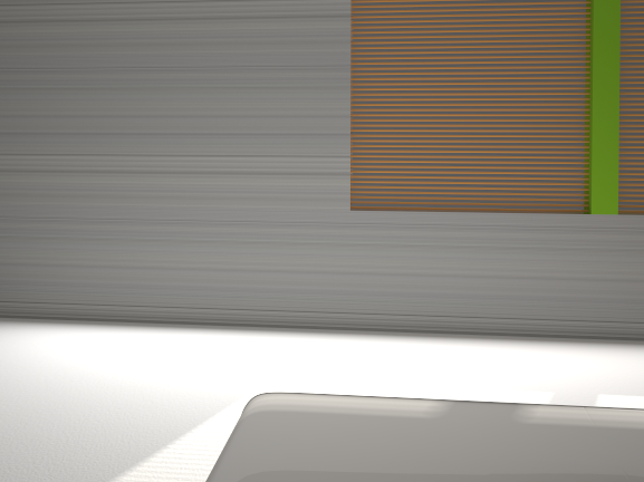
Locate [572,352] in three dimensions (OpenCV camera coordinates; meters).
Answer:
(1.25, 0.55, 5.17)

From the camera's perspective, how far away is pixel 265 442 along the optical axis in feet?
6.80

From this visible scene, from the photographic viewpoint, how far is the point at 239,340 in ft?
17.3

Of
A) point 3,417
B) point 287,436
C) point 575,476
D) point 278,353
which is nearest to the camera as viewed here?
point 575,476

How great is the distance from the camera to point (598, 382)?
4612 millimetres

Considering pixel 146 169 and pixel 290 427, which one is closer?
pixel 290 427

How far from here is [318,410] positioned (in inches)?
90.7

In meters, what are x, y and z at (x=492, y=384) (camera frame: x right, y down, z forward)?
(0.75, 0.63, 4.53)

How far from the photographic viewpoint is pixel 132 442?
11.9 ft

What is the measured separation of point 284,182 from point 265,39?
80cm

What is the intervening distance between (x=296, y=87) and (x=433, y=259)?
1.20 metres

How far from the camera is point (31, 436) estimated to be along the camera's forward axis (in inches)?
144

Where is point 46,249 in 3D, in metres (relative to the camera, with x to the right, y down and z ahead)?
(-1.60, 0.05, 5.66)

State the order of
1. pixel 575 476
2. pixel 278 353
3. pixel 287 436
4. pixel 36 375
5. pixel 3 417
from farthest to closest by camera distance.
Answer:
pixel 278 353 → pixel 36 375 → pixel 3 417 → pixel 287 436 → pixel 575 476

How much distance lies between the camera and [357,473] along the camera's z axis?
191 cm

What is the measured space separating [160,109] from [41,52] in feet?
2.55

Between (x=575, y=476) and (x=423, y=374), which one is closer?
(x=575, y=476)

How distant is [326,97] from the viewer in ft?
17.8

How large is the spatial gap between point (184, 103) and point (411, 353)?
1.85m

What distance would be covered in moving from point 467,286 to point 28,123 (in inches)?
104

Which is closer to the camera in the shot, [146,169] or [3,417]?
[3,417]

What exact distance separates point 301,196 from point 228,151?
49 centimetres

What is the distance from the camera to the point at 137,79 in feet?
18.0
